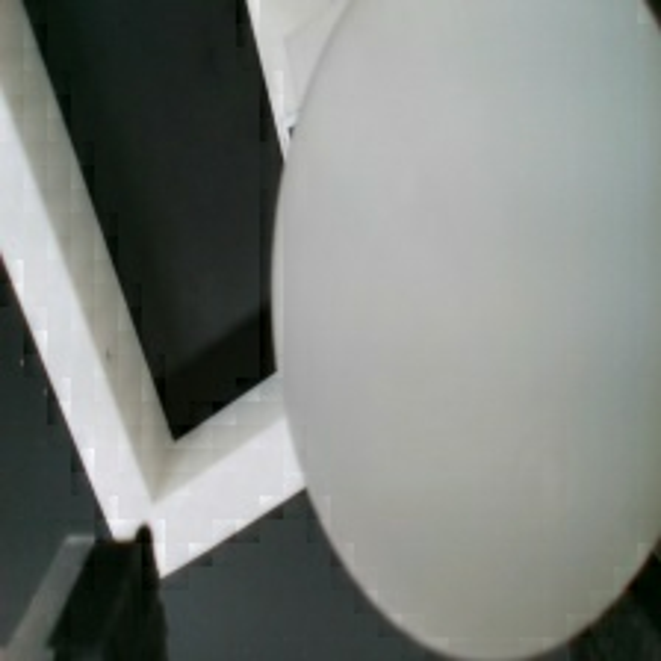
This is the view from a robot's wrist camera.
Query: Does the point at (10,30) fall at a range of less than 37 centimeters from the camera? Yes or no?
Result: Yes
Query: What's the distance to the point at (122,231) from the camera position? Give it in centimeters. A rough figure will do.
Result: 20 centimeters
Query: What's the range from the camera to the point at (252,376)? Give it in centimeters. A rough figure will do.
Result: 21 centimeters
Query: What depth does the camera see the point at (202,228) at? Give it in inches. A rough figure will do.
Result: 8 inches
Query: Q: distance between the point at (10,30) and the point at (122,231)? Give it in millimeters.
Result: 55 millimeters
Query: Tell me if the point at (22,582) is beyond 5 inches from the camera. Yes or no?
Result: Yes
